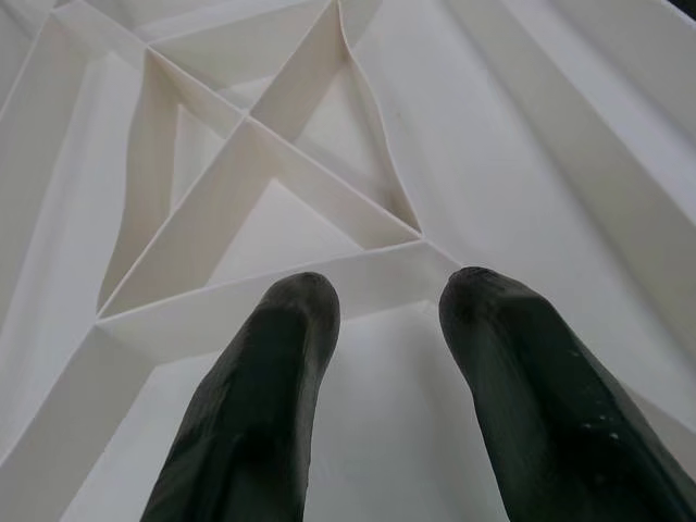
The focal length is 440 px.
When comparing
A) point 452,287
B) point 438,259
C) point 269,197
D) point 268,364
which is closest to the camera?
point 268,364

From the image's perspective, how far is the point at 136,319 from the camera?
4.94 inches

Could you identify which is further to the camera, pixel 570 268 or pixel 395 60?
pixel 395 60

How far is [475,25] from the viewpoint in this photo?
0.188m

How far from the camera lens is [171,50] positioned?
0.667ft

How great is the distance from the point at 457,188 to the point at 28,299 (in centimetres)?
15.3

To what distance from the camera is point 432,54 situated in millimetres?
191

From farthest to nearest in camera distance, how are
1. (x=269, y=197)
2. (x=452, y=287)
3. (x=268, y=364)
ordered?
(x=269, y=197) → (x=452, y=287) → (x=268, y=364)

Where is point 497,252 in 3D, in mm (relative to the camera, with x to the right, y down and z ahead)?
(44, -2, 137)

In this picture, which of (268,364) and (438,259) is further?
(438,259)

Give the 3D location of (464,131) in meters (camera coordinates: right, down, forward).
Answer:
(0.041, -0.048, 0.167)

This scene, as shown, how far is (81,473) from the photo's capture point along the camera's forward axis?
12.7 centimetres

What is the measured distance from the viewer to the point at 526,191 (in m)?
0.148

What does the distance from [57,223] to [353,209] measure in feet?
0.387

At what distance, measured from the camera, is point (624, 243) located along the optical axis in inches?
5.10

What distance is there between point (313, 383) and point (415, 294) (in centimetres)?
6.1

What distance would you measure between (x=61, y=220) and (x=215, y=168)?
0.233ft

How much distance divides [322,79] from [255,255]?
0.274ft

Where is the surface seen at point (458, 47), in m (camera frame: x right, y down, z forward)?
(0.044, -0.091, 0.191)

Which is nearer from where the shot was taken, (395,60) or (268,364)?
(268,364)

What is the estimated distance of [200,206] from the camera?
148 millimetres

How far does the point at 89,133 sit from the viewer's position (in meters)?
0.202

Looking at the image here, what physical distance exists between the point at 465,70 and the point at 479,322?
0.138 metres
